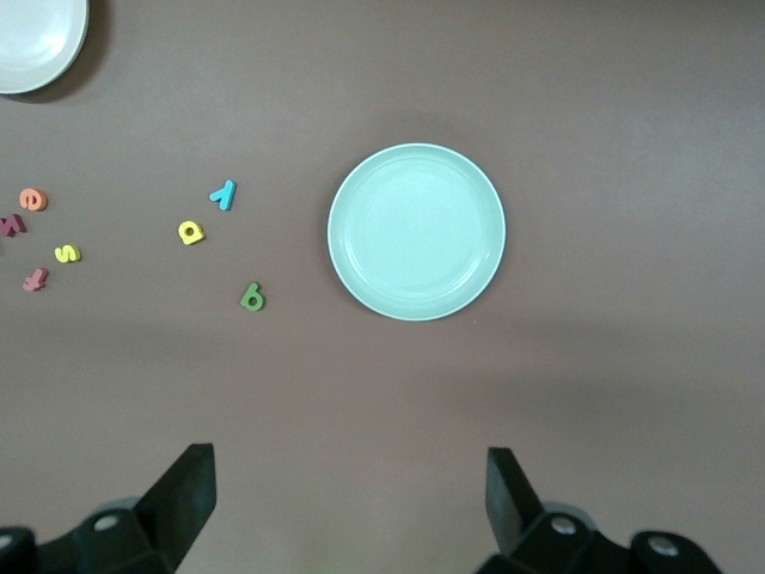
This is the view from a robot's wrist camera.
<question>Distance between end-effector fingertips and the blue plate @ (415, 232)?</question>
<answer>About 39.6 cm from the blue plate.</answer>
